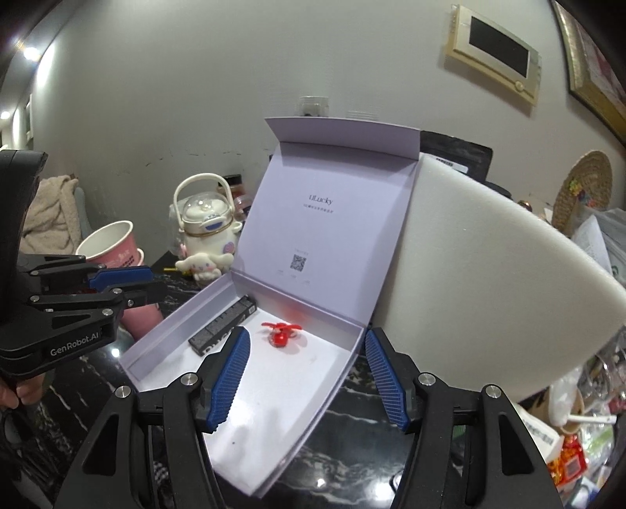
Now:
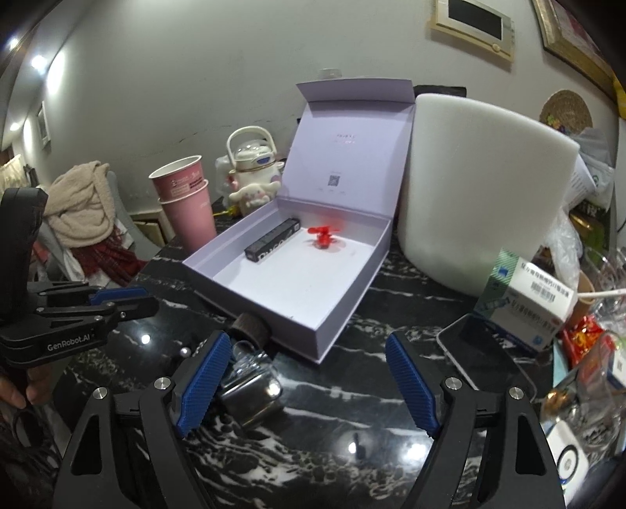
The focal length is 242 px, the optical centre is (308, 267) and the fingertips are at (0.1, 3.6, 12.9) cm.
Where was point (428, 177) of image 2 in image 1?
[417, 283]
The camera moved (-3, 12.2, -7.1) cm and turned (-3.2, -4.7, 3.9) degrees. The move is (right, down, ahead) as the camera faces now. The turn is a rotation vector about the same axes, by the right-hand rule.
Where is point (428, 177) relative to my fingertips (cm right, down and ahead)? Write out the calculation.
Same point in image 1: (417, 283)
Lens distortion: too large to triangulate
Estimated depth ≈ 27.9 cm
Right of the camera ≈ 16.1 cm
Down from the camera ≈ -12.0 cm
From the fingertips = (right, down, depth) - fingertips = (16.1, -12.0, 27.9) - (0.1, 3.6, 12.9) = (16.0, -15.6, 15.0) cm
Between the fingers? no
